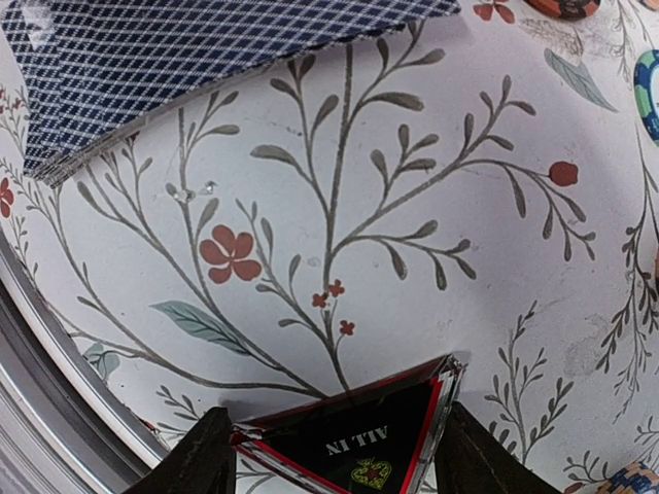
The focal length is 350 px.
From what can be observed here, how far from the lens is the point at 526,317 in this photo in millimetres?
90

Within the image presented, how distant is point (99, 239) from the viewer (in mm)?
87

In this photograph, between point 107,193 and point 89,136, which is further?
point 107,193

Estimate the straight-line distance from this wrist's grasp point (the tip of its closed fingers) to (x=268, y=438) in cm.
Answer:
2.0

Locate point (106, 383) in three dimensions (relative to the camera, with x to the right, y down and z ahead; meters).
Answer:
(-0.074, 0.045, 0.093)

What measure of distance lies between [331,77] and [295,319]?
6.3cm

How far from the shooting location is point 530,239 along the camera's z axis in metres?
0.09

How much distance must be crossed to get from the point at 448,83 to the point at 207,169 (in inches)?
2.61

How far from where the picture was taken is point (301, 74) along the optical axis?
0.08 meters

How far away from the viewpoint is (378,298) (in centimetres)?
8.9

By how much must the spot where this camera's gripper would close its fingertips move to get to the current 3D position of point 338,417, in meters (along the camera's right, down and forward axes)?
(0.001, -0.005, -0.004)

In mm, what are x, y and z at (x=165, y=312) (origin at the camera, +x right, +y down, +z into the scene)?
(-47, 19, 90)

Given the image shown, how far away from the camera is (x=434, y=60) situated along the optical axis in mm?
81

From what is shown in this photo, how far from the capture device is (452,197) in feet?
0.28

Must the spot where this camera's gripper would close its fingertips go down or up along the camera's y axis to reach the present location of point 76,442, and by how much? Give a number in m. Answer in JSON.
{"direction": "down", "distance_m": 0.029}

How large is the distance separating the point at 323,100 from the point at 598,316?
0.11 m

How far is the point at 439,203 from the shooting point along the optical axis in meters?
0.09

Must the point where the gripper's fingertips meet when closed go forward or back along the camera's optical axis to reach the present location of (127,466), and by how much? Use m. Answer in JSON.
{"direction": "forward", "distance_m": 0.019}

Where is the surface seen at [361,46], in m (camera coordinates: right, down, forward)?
(0.008, -0.051, 0.081)

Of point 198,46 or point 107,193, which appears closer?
point 198,46

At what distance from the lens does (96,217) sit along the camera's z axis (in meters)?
0.09

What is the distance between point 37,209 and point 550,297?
162mm

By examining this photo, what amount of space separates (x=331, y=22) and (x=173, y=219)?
6.2cm

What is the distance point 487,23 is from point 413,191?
5.5 centimetres

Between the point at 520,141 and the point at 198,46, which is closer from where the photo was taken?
the point at 198,46
